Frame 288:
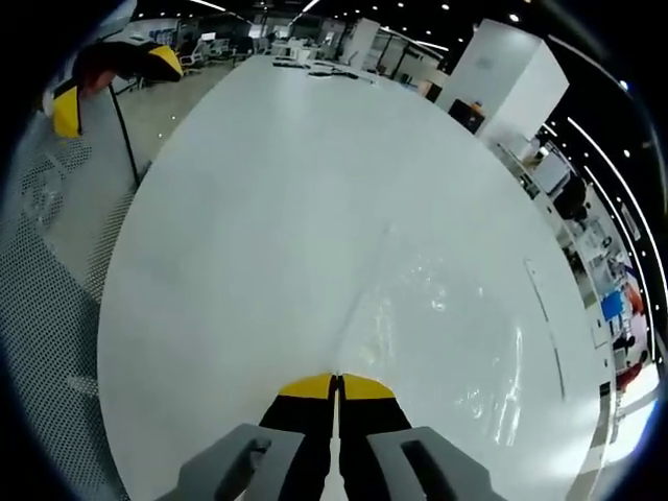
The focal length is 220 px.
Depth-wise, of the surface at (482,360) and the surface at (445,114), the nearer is the surface at (482,360).
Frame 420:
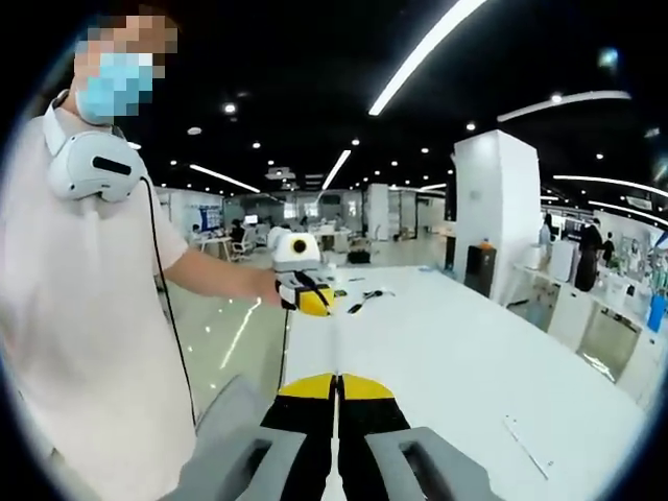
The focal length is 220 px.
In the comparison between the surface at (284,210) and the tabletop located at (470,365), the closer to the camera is the tabletop located at (470,365).
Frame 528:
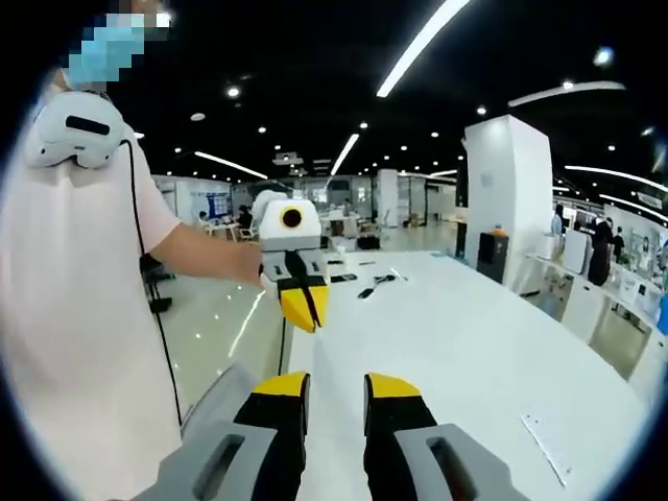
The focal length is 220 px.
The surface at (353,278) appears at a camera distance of 1256 mm.
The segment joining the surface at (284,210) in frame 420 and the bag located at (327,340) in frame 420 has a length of 5681 mm.
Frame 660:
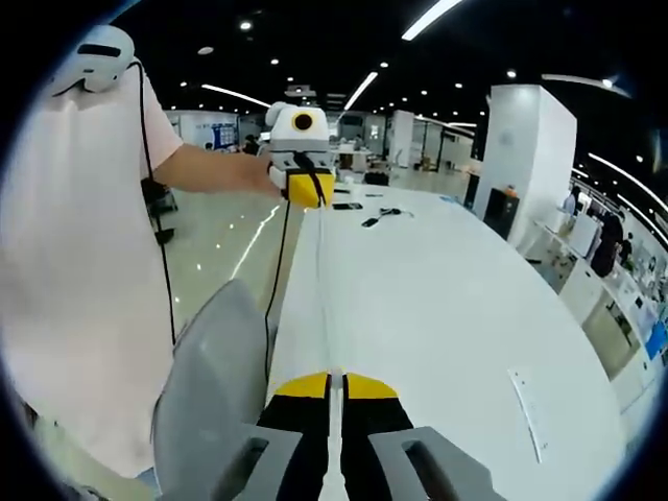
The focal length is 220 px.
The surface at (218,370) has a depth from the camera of 312 mm.
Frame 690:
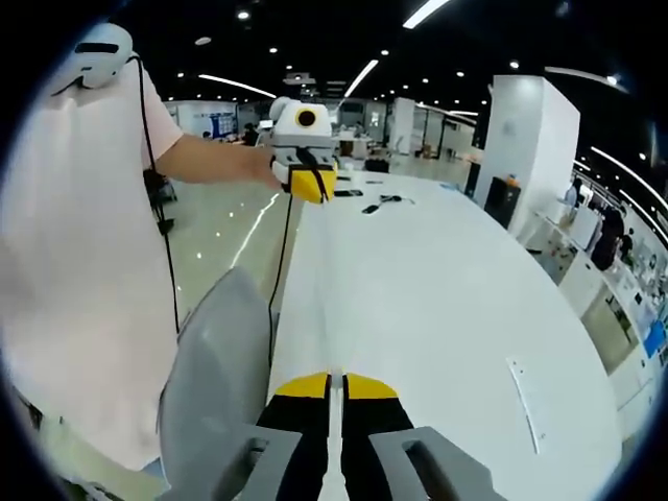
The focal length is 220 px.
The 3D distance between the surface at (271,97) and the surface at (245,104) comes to 856 mm.
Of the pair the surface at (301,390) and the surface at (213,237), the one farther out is the surface at (213,237).
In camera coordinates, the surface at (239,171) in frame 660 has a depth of 347 mm.
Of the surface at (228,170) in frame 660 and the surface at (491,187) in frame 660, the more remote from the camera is the surface at (491,187) in frame 660.
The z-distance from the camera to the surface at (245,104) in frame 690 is 4849 mm.
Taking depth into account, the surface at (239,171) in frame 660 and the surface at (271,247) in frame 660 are 2360 mm apart.
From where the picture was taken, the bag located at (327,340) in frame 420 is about 834 mm away.
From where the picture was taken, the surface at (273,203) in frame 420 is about 5947 mm away.
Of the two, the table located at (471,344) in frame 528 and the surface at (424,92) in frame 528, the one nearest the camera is the table located at (471,344) in frame 528.
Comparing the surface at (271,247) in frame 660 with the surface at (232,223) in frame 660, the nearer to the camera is the surface at (271,247) in frame 660.
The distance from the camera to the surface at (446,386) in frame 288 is 147 mm.
